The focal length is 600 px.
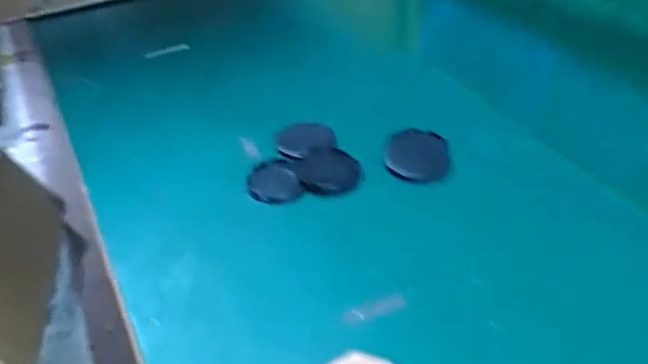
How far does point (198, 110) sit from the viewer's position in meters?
0.628

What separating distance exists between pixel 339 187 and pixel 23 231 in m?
0.967

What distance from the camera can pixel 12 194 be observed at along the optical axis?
1193mm

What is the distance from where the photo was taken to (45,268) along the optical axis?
118.8cm

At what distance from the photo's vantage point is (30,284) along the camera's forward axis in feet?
3.879

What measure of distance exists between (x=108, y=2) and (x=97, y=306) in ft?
2.037

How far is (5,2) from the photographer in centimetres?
73.3

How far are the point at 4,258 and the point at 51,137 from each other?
0.805m

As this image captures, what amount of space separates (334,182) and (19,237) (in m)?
0.968

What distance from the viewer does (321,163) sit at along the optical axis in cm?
48.3

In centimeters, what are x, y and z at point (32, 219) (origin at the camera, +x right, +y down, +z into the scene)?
(-58.7, 7.4, 120.2)

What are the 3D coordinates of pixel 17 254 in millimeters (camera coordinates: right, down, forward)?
(-611, 143, 1194)

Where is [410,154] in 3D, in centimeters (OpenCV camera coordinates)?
(7.1, -2.3, 49.6)

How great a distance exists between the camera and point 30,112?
2026mm

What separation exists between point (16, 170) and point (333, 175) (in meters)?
0.967

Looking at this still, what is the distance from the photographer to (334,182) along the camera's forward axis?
46.0cm

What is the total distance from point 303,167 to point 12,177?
3.080 feet

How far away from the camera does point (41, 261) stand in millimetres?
1193
